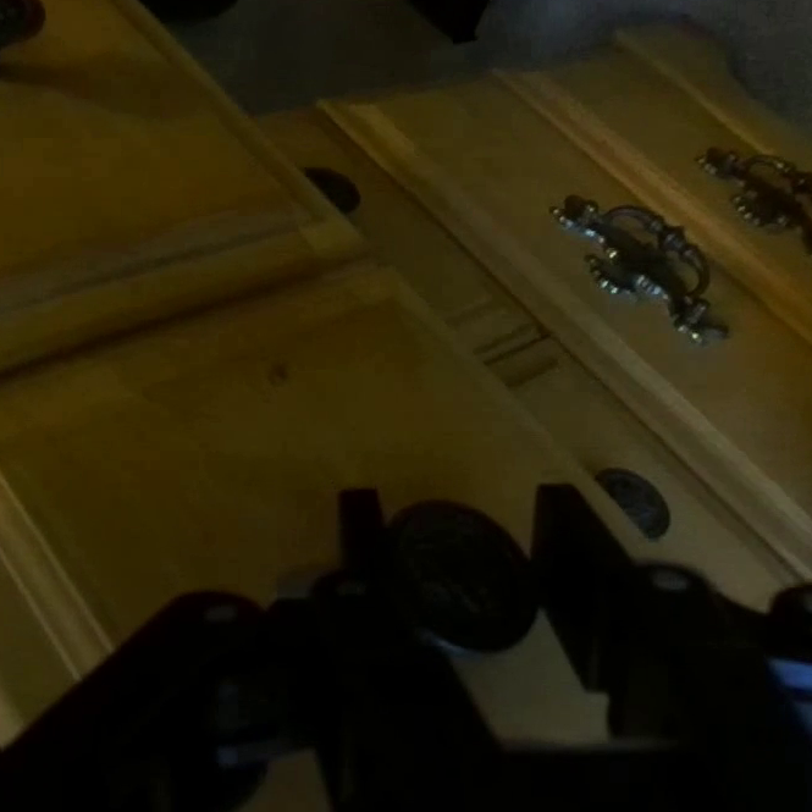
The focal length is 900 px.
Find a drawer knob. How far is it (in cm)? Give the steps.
Position in the image: (641, 242)
Opposite edges: (553, 208), (702, 293)
Apparent size = sqrt((702 - 553)^2 + (293 - 208)^2) = 172 px
Actual size: about 8.3 cm
Distance from the camera = focal length * actual size / apparent size = 900 * 8.3 / 172 = 43.4 cm
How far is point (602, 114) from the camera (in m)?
0.542
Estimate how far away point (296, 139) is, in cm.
44.1
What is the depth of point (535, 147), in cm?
49.4
